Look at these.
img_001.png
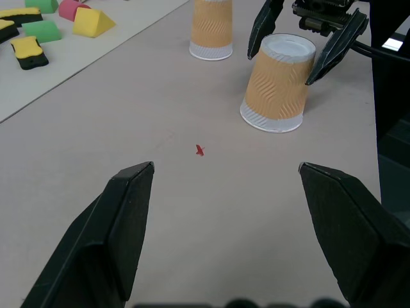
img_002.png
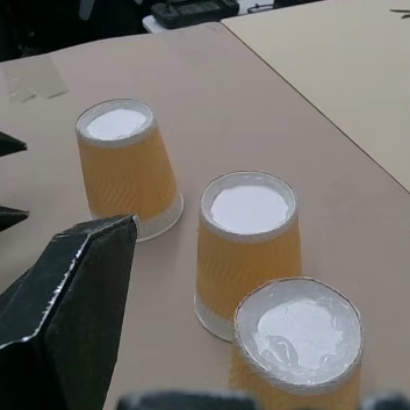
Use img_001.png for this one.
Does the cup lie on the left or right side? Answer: Right.
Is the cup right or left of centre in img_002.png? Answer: Left.
